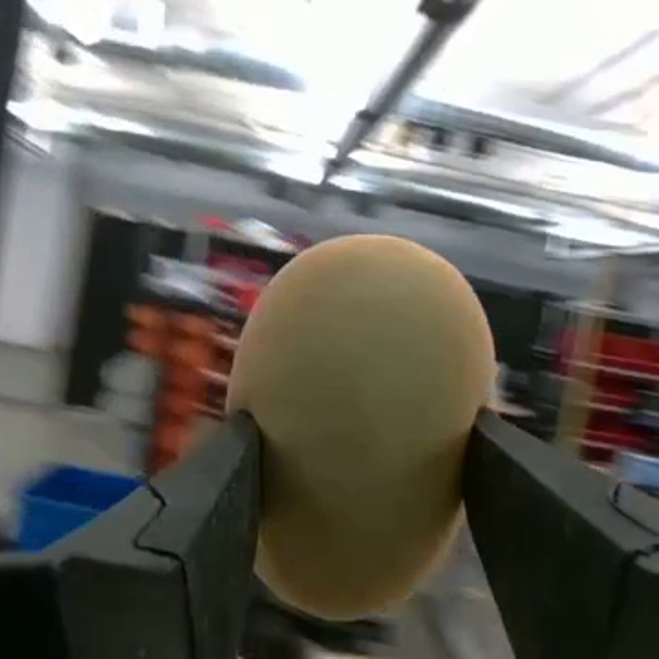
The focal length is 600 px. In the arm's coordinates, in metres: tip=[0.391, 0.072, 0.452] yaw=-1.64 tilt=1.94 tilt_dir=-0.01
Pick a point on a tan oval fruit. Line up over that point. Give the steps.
Tan oval fruit: at (363, 412)
Spot straight below the gripper: (331, 594)
Gap right in the picture ≈ -0.001 m
Gap up in the picture ≈ -0.014 m (measured parallel to the ground, though from here the point appears above the landing spot)
Picture right, in the arm's axes = (cos(yaw), sin(yaw)) = (cos(-1.64), sin(-1.64)) = (-0.069, -0.998)
Picture up, in the arm's axes = (-sin(yaw), cos(yaw)) = (0.998, -0.069)
Move = gap right * picture right + gap up * picture up = -0.001 * (-0.069, -0.998) + (-0.014) * (0.998, -0.069) = (-0.014, 0.002) m
Goal = tip + move = (0.391, 0.072) + (-0.014, 0.002) = (0.377, 0.074) m
Length of the move = sqrt((-0.014)^2 + 0.002^2) = 0.014 m
Lined up before moving (within 0.02 m)? 0.014 < 0.02, so yes
